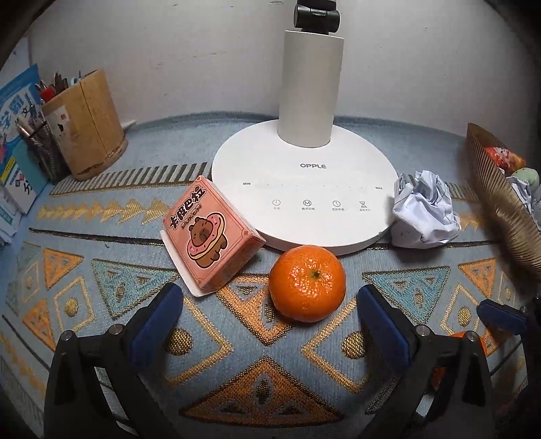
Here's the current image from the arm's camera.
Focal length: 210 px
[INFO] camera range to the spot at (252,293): 132 mm
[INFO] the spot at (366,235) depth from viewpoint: 141 mm
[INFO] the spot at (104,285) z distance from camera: 128 mm
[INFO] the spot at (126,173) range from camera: 213 mm
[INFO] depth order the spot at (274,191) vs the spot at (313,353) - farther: The spot at (274,191)
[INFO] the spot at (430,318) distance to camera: 113 mm
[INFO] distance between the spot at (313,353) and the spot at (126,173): 274 mm
